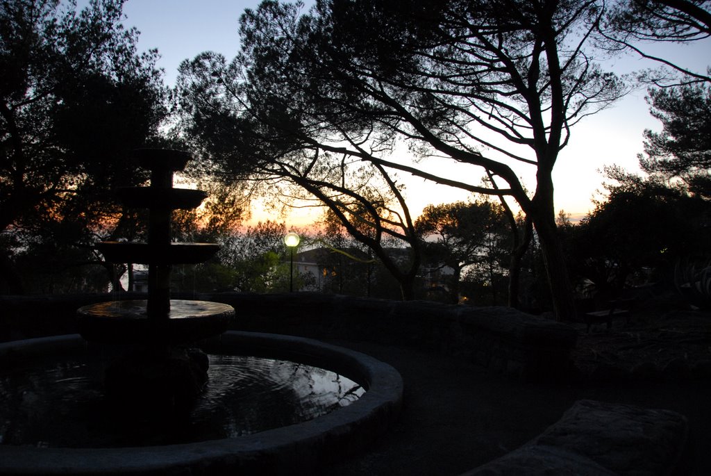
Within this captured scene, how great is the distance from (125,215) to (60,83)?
3.33 meters

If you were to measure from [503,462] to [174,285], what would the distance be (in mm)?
25815

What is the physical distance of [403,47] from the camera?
8344 mm

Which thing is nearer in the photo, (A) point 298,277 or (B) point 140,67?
(B) point 140,67

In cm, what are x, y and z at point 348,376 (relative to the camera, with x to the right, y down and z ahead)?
(-7, 132, 468)

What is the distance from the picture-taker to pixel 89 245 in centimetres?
1235

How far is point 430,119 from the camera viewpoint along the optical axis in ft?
33.8

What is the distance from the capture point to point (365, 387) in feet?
14.2

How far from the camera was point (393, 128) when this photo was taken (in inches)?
393

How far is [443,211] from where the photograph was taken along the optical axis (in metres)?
24.0

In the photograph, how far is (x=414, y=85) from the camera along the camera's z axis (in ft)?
29.8

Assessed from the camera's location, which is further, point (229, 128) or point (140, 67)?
point (140, 67)

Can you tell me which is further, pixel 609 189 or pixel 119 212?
pixel 609 189

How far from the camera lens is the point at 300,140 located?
392 inches

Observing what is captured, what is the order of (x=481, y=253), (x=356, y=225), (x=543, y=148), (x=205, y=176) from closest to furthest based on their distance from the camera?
(x=543, y=148) < (x=205, y=176) < (x=356, y=225) < (x=481, y=253)

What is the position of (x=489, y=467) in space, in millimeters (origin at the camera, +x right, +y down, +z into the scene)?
(415, 708, 1513)

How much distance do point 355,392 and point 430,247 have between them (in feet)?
39.6

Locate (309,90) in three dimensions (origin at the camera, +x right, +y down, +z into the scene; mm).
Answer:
(-860, -2743, 9125)

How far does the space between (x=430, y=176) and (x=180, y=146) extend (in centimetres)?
676

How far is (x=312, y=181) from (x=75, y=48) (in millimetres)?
6356

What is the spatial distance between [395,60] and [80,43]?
7939mm

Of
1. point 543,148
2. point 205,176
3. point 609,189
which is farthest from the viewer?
point 609,189

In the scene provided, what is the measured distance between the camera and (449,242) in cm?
2481
